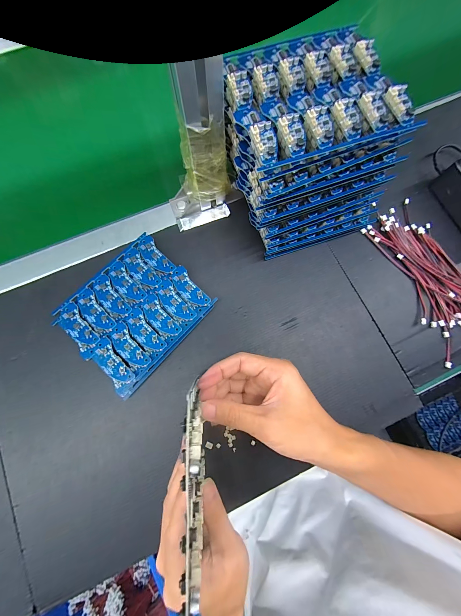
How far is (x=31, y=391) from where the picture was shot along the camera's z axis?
0.308 metres

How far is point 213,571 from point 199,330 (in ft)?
0.733

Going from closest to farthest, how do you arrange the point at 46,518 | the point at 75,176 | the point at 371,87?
the point at 371,87
the point at 46,518
the point at 75,176

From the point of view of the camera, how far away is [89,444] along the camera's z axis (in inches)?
11.42

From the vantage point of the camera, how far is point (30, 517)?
273 millimetres

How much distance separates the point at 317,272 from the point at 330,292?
3.3cm

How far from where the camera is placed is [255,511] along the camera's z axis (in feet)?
1.296

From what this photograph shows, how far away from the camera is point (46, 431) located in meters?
0.295

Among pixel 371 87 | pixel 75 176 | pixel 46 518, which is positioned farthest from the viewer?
pixel 75 176

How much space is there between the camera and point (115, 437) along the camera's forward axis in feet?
0.965

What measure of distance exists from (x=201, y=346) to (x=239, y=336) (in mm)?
52

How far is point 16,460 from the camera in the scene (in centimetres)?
28.6

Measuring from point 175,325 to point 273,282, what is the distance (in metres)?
0.146

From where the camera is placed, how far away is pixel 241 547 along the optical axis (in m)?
0.202

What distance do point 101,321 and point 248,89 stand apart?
296 millimetres

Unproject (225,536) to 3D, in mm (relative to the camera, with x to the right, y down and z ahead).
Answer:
(-4, 187, 200)

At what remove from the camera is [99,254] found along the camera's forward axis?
0.348 meters

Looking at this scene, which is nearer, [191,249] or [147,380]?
[147,380]

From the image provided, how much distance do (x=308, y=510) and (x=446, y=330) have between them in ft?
1.031

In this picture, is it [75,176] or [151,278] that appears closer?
[151,278]

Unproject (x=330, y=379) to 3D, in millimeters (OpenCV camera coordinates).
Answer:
(128, 92, 313)

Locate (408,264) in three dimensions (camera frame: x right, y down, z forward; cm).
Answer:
(25.0, -6.1, 34.4)

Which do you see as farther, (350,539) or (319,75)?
(350,539)
